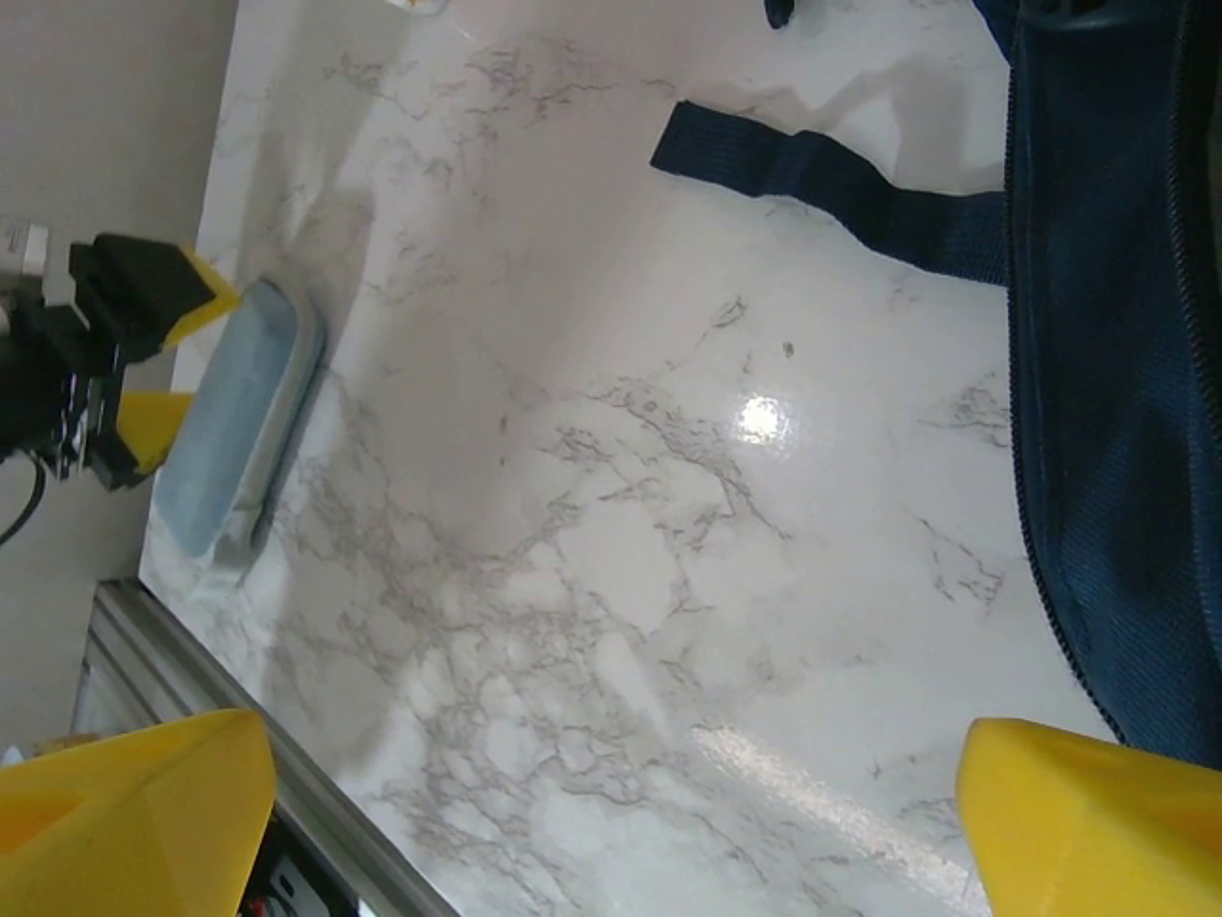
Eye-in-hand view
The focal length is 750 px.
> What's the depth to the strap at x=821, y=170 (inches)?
9.0 inches
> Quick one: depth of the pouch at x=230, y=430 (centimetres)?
42.8 centimetres
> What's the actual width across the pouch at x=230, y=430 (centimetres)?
6.4 centimetres
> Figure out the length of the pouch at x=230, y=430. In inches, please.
6.7 inches
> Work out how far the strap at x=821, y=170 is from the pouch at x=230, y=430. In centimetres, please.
35.3 centimetres
